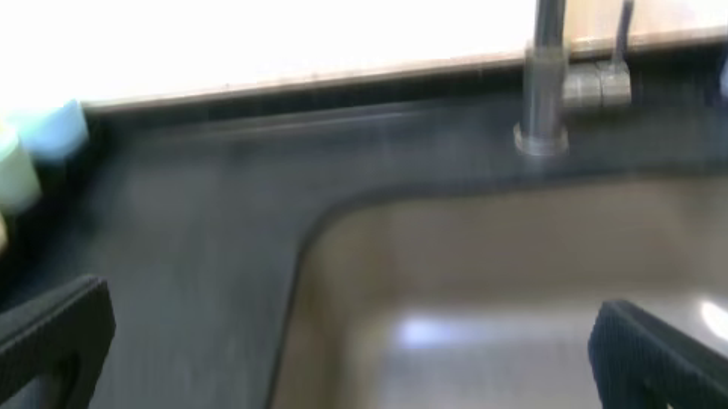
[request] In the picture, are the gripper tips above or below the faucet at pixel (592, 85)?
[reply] Below
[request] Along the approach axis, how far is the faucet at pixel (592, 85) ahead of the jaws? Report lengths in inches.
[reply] ~13.1 inches
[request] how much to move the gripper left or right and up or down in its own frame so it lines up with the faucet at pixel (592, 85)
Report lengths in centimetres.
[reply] Right 20.2 centimetres, down 8.2 centimetres
